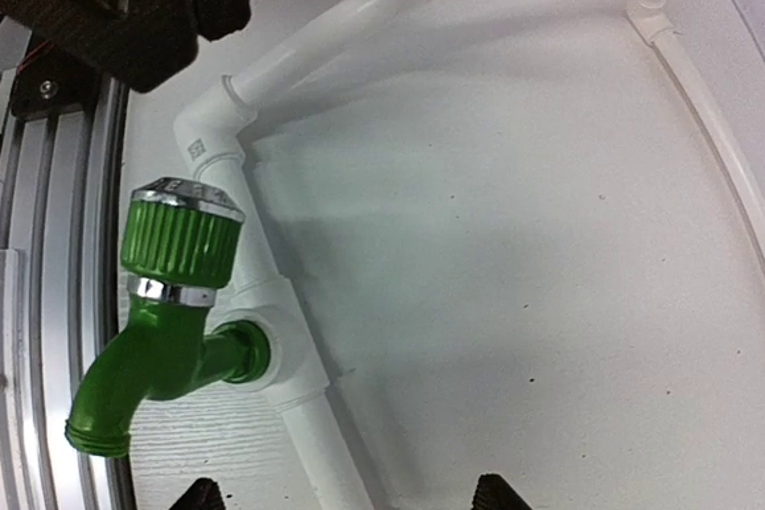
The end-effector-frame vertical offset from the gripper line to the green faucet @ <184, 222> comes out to 4 cm up.
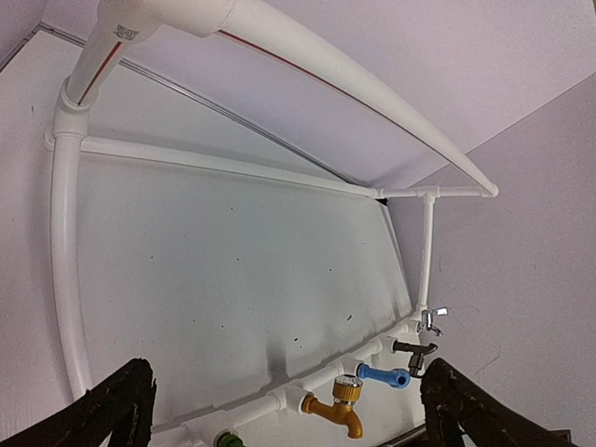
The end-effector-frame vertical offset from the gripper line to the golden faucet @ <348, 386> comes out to 26 cm down.
